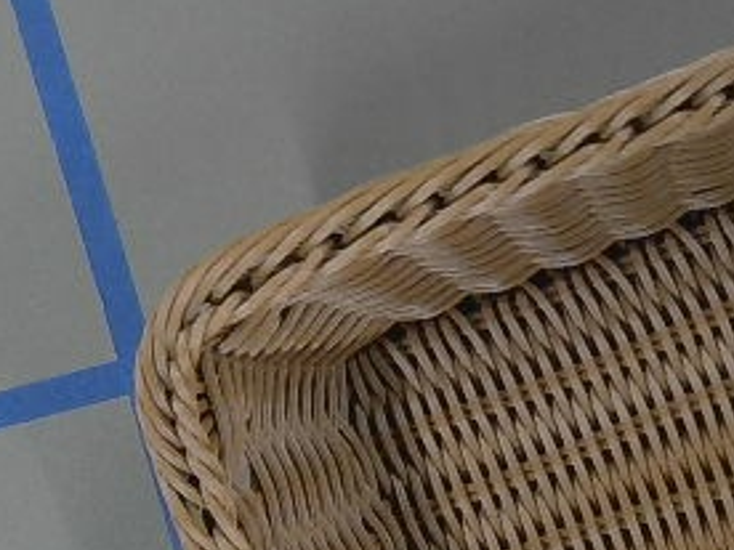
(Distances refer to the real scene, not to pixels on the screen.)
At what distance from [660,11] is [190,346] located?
0.519ft

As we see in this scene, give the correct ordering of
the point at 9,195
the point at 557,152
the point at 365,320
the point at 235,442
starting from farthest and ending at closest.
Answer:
the point at 9,195 → the point at 365,320 → the point at 235,442 → the point at 557,152

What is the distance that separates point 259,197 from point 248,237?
6.8 cm

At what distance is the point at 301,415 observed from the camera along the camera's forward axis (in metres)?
0.324

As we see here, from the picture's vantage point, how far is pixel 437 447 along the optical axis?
335mm

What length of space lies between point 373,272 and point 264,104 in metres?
0.078

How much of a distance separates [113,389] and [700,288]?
0.166m

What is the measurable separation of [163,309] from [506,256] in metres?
0.085

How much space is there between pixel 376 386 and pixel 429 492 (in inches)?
1.30

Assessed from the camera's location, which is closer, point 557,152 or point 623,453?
point 557,152

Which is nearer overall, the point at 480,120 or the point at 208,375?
the point at 208,375

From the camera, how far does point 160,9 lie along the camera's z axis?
0.353 metres

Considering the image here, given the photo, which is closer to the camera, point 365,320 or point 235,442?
point 235,442

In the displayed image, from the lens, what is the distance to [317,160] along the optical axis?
13.79 inches

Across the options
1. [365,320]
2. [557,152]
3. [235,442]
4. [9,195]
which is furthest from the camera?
[9,195]

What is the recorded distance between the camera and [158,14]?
353 mm

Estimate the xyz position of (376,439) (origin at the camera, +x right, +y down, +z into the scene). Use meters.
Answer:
(0.003, 0.045, 0.339)

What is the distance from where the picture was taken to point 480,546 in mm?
338

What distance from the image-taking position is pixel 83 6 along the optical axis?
35.6 cm

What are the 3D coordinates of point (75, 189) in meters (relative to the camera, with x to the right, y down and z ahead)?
(-0.080, -0.024, 0.359)

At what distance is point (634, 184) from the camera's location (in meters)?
0.294

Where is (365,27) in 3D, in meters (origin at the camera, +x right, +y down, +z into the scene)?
(0.000, -0.069, 0.347)

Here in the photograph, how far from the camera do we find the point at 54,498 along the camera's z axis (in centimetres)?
36.3
